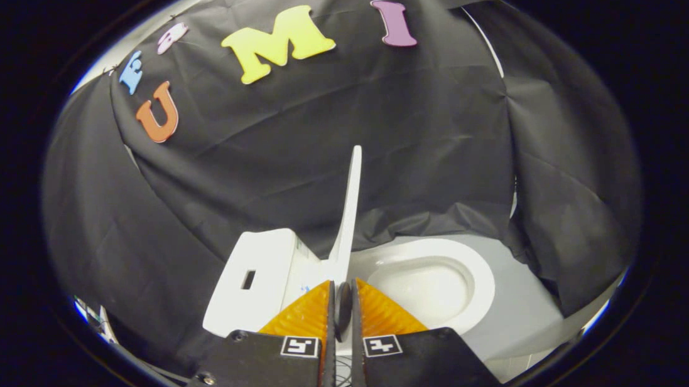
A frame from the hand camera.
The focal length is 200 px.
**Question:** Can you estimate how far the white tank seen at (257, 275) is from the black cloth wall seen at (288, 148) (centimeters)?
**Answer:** Just about 64.7 centimeters.

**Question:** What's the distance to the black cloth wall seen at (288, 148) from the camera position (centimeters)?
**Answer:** Roughly 86.9 centimeters.

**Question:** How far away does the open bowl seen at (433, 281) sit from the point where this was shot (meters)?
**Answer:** Its depth is about 0.493 meters.

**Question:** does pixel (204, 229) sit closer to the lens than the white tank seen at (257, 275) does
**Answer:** nope

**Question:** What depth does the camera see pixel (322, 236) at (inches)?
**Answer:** Around 48.2 inches.

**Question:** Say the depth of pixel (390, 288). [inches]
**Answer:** 20.6 inches or so.

